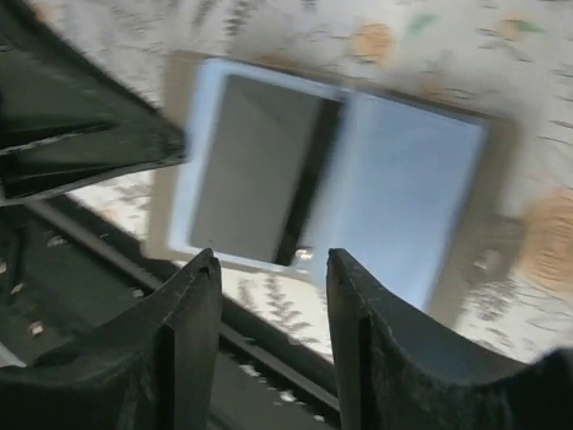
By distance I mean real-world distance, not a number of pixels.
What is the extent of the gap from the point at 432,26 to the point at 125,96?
13.1 centimetres

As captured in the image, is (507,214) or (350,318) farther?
(507,214)

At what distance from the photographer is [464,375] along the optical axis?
2.63 inches

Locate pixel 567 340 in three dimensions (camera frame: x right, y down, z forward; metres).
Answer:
(0.117, 0.052, 0.224)

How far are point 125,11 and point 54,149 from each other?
0.117m

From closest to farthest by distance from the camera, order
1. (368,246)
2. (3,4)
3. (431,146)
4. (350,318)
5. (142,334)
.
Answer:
(142,334) → (350,318) → (3,4) → (431,146) → (368,246)

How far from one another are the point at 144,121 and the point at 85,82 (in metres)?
0.027

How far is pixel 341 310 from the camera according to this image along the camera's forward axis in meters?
0.124

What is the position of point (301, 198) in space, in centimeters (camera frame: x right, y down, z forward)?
(0.7, -0.8, 25.0)

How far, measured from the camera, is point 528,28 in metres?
0.204

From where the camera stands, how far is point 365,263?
0.785ft

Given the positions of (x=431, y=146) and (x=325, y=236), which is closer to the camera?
(x=431, y=146)

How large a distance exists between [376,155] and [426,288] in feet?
0.197

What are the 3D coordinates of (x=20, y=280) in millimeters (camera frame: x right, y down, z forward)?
(-195, 48, 385)

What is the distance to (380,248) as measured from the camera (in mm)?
234

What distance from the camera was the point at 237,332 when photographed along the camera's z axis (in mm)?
306

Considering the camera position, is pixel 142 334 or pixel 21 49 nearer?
pixel 142 334

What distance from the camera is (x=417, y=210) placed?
0.222 metres

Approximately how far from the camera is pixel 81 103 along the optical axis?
20.6 centimetres

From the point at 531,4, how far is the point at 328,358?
189mm

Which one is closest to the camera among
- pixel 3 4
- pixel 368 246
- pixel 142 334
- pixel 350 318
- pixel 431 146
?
pixel 142 334

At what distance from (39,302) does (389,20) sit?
30.7 cm

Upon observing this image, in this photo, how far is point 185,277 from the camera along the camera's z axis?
12.0 cm
